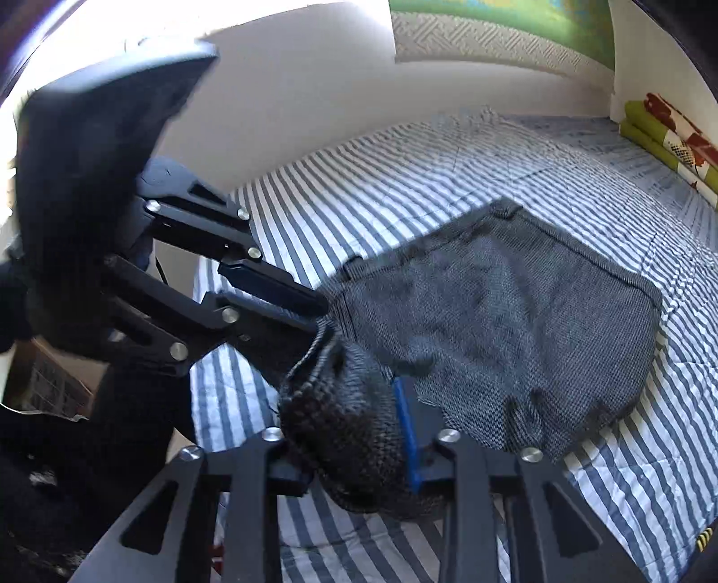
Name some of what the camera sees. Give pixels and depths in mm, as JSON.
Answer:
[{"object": "bed", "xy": [404, 170], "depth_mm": 457}, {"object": "pants", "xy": [515, 323], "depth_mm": 206}, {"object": "pale wall", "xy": [292, 112], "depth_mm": 555}]

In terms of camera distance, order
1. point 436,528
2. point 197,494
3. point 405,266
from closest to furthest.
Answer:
point 197,494
point 436,528
point 405,266

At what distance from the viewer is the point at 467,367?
0.651 ft

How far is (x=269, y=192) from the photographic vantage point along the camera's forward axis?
52.0 centimetres

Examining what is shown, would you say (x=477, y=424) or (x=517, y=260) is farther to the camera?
(x=517, y=260)

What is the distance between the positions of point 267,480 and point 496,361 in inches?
7.43

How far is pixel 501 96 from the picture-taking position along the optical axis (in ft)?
2.166

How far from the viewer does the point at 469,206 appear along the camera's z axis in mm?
351

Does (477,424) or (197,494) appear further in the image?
(477,424)

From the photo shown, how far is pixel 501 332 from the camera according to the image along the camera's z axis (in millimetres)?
208

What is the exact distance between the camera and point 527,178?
15.27 inches

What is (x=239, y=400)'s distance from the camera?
23.3 centimetres

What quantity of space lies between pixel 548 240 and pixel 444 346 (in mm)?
180

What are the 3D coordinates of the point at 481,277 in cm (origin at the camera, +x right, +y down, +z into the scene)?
(11.6, -2.7, 24.3)

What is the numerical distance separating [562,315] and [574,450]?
0.117m

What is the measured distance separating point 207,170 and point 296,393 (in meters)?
0.696

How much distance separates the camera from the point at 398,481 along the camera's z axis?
0.084 meters

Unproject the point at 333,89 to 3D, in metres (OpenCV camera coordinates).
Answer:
(-0.066, -0.562, 0.550)
